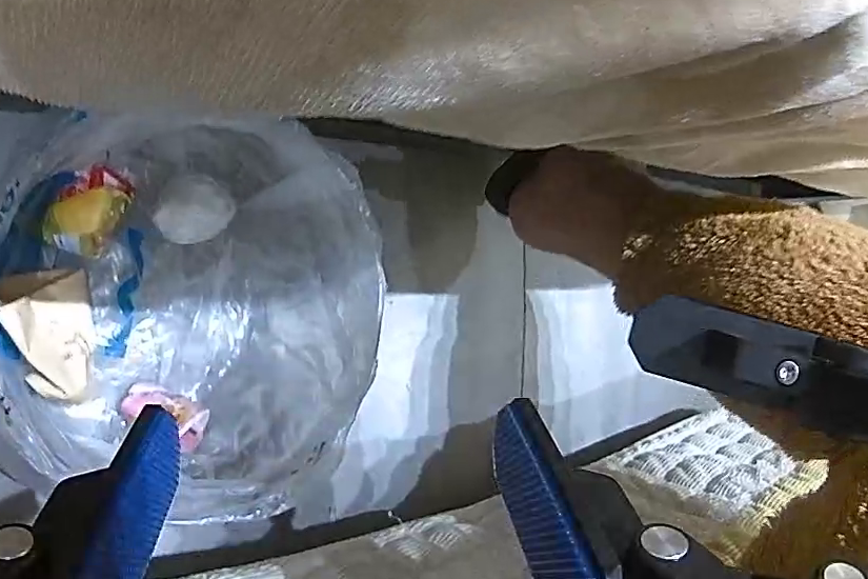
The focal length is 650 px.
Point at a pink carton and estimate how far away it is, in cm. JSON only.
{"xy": [195, 428], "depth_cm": 43.6}
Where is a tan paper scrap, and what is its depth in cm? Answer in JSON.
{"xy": [47, 328], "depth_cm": 39.6}
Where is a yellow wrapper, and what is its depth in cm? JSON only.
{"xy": [86, 211], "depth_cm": 42.8}
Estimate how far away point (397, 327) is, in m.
0.586
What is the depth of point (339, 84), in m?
0.158
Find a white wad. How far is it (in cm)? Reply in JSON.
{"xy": [192, 207], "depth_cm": 45.7}
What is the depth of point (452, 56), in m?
0.146
